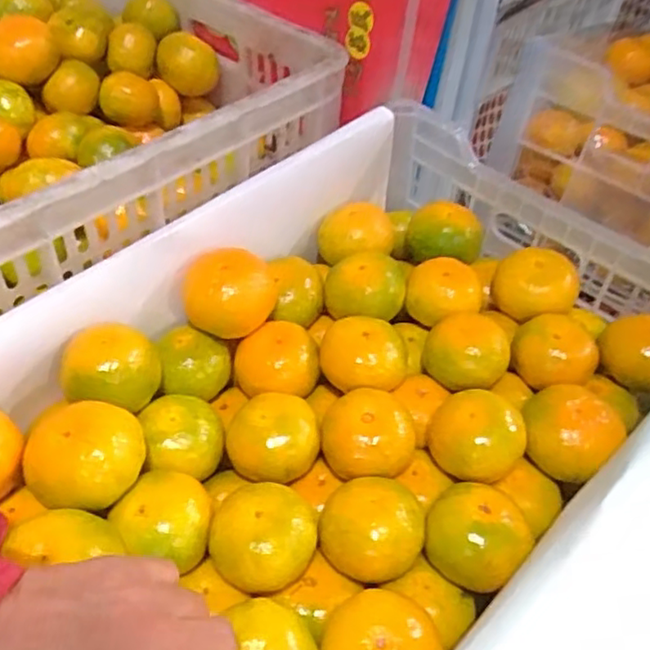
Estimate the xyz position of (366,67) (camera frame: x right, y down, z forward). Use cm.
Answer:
(4.4, -27.2, 68.5)

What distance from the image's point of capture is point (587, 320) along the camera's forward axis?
0.542 metres

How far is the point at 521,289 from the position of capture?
53.1 centimetres

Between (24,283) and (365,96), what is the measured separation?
417mm

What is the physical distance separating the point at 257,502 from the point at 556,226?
13.64 inches

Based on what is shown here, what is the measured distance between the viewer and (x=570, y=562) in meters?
0.309

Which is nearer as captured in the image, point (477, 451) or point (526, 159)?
point (477, 451)

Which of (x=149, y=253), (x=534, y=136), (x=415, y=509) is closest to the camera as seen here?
(x=415, y=509)

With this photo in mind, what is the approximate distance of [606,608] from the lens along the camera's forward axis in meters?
0.309

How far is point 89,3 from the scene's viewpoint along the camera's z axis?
0.764 m

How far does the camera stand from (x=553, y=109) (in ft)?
2.350

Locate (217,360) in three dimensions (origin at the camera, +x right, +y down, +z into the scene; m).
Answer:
(-0.079, 0.026, 0.473)

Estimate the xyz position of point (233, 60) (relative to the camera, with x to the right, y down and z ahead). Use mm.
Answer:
(-111, -320, 786)

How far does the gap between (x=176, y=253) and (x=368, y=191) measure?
0.207 metres

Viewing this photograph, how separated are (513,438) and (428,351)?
0.329 ft

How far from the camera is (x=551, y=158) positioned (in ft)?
2.426

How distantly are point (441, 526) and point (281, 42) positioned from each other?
21.58 inches

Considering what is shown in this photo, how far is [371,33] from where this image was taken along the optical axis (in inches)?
25.52

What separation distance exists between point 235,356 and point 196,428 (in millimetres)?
75

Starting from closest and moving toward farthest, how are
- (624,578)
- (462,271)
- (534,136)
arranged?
(624,578) → (462,271) → (534,136)

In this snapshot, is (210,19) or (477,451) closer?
(477,451)

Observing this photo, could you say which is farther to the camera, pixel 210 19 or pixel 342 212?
pixel 210 19

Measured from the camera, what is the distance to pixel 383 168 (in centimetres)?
60.5
